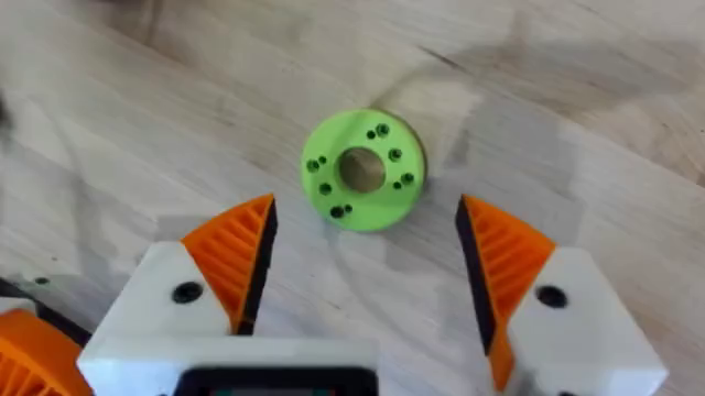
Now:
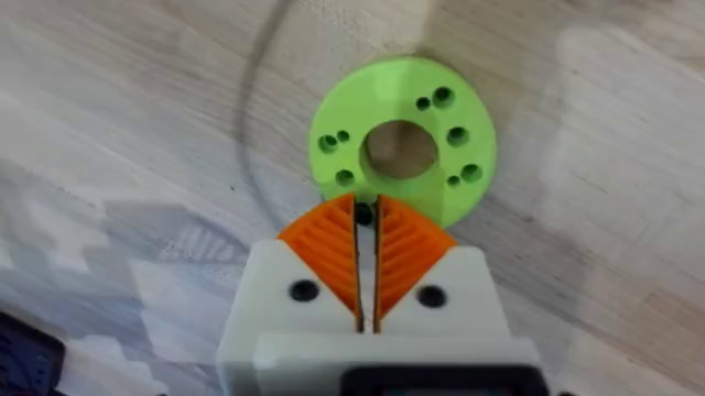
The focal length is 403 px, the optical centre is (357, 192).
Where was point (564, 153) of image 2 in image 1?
[476, 171]
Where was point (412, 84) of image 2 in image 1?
[363, 122]
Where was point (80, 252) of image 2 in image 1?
[134, 258]
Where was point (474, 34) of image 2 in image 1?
[408, 94]
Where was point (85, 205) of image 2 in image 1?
[144, 219]
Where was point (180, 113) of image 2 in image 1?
[219, 150]
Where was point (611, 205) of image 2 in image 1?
[515, 208]
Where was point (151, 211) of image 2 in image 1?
[191, 223]
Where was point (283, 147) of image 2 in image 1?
[287, 172]
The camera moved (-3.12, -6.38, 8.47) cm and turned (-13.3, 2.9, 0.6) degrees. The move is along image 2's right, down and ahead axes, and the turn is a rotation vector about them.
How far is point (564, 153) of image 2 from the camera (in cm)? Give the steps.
Match in image 1: (476, 171)
Lens distortion: small
Without the rotation = (476, 171) rotated by (13.3, -2.9, -0.6) degrees = (458, 74)
Disparity in x = 458 − 564 = -106 px
Pixels from centre = 458 − 357 = 101 px
Depth = (focal length × move right − pixels from centre × move ahead) ÷ disparity = (403 × (-3.12) − 101 × 8.47) ÷ (-106) = (-1257.36 − 855.47) ÷ (-106) = -2112.83 ÷ (-106) = 19.9 cm
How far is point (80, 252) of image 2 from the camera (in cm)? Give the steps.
Match in image 1: (134, 258)
Lens distortion: small
Without the rotation = (134, 258) rotated by (13.3, -2.9, -0.6) degrees = (110, 167)
Disparity in y = 167 − 252 = -85 px
Pixels from centre = 167 − 192 = -25 px
Depth = (focal length × move down − pixels from centre × move ahead) ÷ disparity = (403 × (-6.38) − (-25) × 8.47) ÷ (-85) = (-2571.14 − (-211.75)) ÷ (-85) = -2359.39 ÷ (-85) = 27.8 cm
